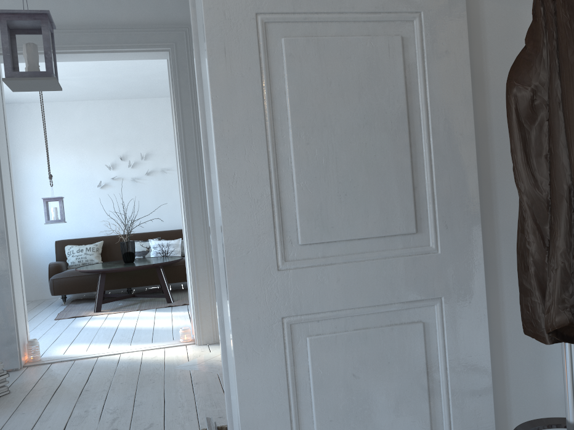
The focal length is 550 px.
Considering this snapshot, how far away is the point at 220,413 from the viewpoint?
2.78 metres

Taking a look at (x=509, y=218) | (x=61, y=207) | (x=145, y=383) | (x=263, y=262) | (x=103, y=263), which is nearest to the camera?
(x=263, y=262)

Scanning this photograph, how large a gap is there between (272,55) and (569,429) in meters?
1.07

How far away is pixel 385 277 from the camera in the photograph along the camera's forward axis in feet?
4.44

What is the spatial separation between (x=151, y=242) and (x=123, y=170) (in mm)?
1225

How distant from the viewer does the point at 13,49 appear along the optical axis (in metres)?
2.50

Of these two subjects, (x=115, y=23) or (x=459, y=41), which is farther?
(x=115, y=23)

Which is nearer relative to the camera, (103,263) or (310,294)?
(310,294)

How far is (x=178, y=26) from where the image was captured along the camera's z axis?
13.9ft

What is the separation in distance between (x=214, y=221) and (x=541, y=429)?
1.01 meters

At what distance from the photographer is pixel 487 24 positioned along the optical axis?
151cm

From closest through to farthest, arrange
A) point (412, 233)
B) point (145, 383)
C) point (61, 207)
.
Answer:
point (412, 233) < point (145, 383) < point (61, 207)

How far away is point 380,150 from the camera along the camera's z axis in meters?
1.35

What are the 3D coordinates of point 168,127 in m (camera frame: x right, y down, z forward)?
(-1.77, -1.31, 8.18)

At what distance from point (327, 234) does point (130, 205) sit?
7157mm

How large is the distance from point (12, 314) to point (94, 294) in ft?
13.1

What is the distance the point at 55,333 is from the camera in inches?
207

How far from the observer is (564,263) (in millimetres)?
1060

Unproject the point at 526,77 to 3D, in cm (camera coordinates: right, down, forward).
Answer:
(47, -27, 109)

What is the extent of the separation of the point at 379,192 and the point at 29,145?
297 inches

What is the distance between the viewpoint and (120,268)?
242 inches

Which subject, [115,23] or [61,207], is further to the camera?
[61,207]

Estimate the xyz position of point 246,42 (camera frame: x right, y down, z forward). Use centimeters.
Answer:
(-9, -40, 128)
